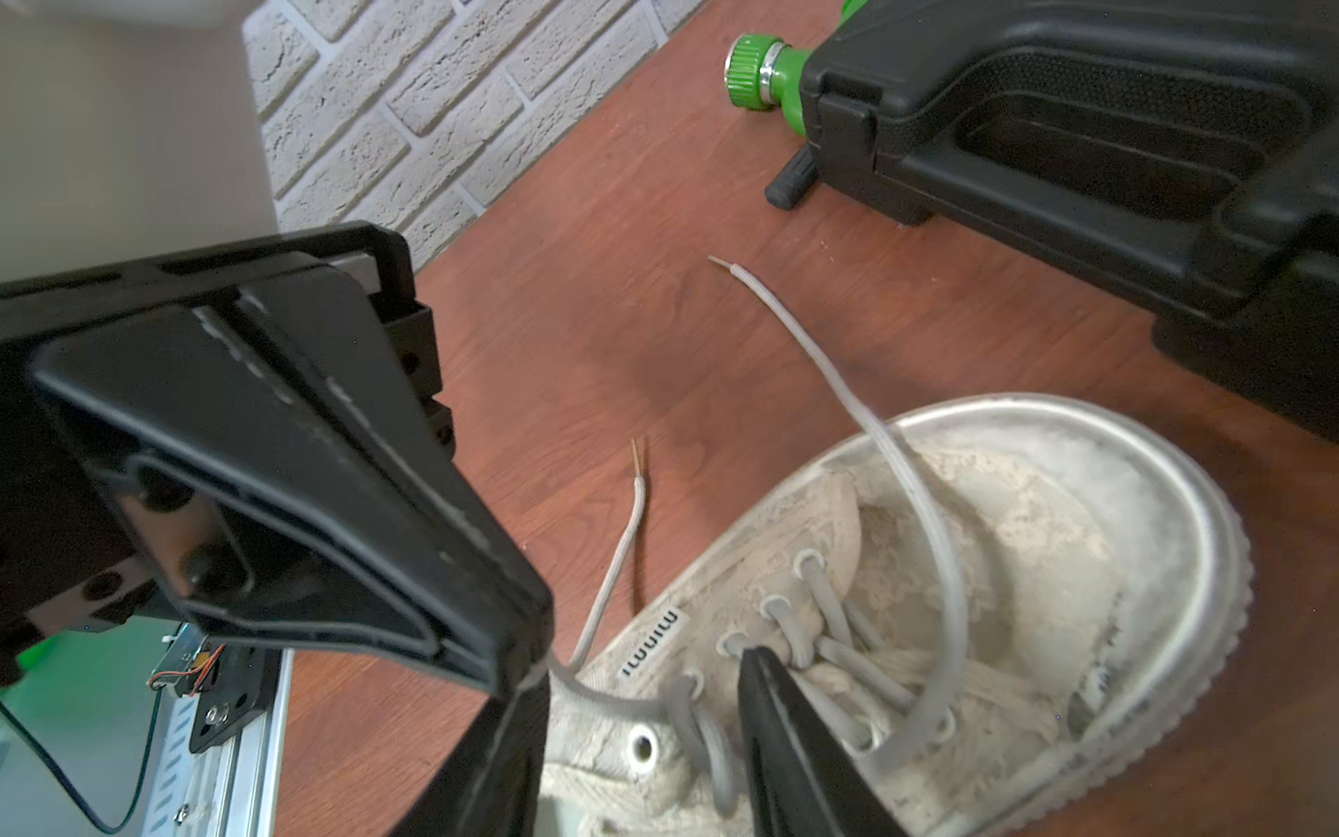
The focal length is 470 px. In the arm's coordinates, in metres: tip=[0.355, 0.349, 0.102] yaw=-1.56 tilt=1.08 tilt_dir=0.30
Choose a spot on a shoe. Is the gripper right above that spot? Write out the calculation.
Shoe: at (1099, 585)
Going straight down, the gripper lands at: (690, 684)
Offset right in the image ≈ 0.086 m
Offset up in the image ≈ 0.017 m
Image right, in the arm's axes = (cos(yaw), sin(yaw)) = (cos(-1.56), sin(-1.56)) = (0.011, -1.000)
Image up, in the arm's axes = (-sin(yaw), cos(yaw)) = (1.000, 0.011)
Move = offset right * image right + offset up * image up = 0.086 * (0.011, -1.000) + 0.017 * (1.000, 0.011) = (0.018, -0.086) m
New position = tip + move = (0.355, 0.349) + (0.018, -0.086) = (0.373, 0.263) m
Distance to move = sqrt(0.018^2 + (-0.086)^2) = 0.088 m
Lined up (within 0.02 m)? 0.088 >= 0.02, so no
